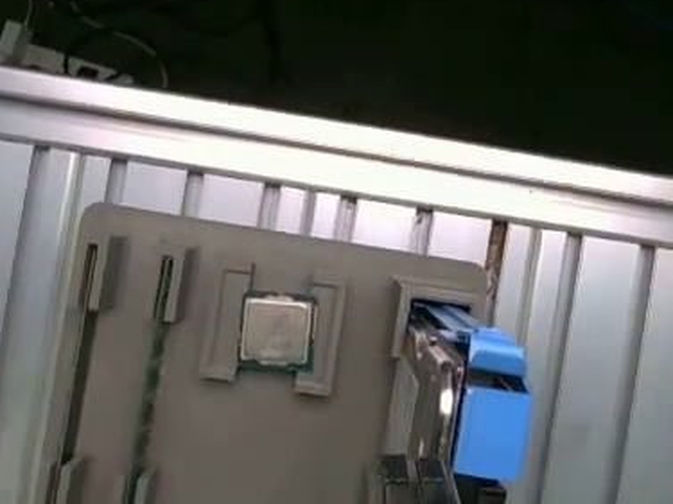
What's the distance to the spot at 261,158 from the camera position, in m? A rough figure will do.
0.37 m

Please report the distance between the lens and the processor located at 277,332. Use m. A rough figure will do.
0.35 m

i need the depth for the spot at 191,348
Use m. A rough figure will do.
0.36 m

